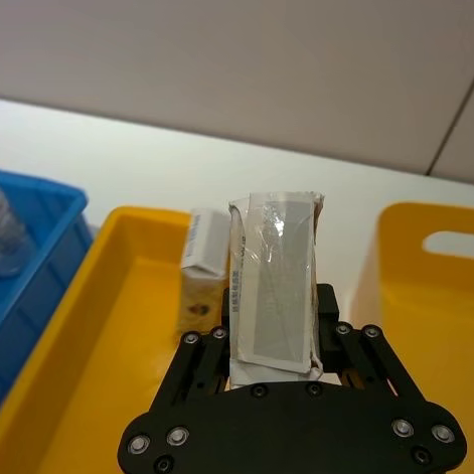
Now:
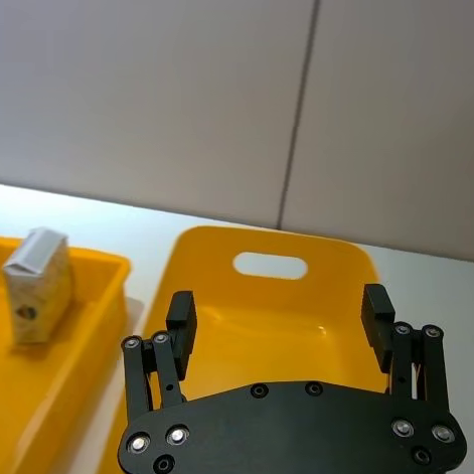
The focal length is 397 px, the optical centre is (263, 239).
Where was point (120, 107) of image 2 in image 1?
[259, 25]
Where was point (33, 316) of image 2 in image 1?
[205, 312]
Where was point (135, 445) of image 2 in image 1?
on the gripper
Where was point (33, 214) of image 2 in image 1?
[152, 162]
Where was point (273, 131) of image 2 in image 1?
[462, 56]
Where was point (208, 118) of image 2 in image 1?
[377, 39]
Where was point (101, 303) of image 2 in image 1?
hidden
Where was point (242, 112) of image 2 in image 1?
[426, 30]
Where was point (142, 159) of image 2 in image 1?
[277, 92]
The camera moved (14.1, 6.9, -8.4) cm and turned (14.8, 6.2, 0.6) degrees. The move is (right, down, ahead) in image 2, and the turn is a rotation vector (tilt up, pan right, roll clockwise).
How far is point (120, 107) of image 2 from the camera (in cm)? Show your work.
Same point in image 1: (259, 25)
Lens distortion: small
Corrected for the turn = (259, 25) rotated by (-14.8, -6.2, -0.6) degrees = (216, 143)
Disparity in x = 216 - 120 = 96 px
Pixels from centre = 216 - 263 = -47 px
Depth = (focal length · move right - pixels from centre · move ahead) / disparity = (397 · 14.1 - (-47) · (-8.4)) / 96 = (5597.7 - 394.8) / 96 = 5202.9 / 96 = 54.2 cm
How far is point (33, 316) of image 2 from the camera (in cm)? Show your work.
Same point in image 1: (205, 312)
Lens distortion: small
Corrected for the turn = (205, 312) rotated by (-14.8, -6.2, -0.6) degrees = (154, 430)
Disparity in x = 154 - 33 = 121 px
Pixels from centre = 154 - 263 = -109 px
Depth = (focal length · move right - pixels from centre · move ahead) / disparity = (397 · 14.1 - (-109) · (-8.4)) / 121 = (5597.7 - 915.6) / 121 = 4682.1 / 121 = 38.7 cm
